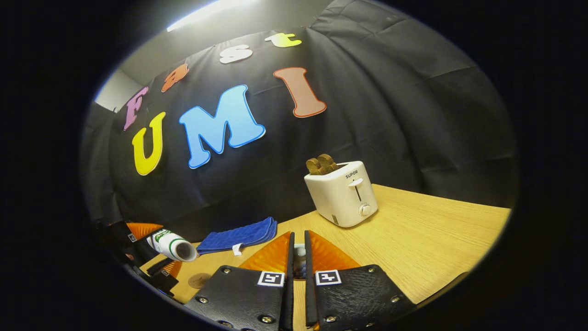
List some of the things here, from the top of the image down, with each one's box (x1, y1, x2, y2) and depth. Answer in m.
- orange letter: [273, 67, 327, 118], 0.577 m
- blue letter: [179, 85, 266, 169], 0.522 m
- white toaster: [304, 161, 378, 228], 0.298 m
- blue cloth: [197, 217, 277, 255], 0.436 m

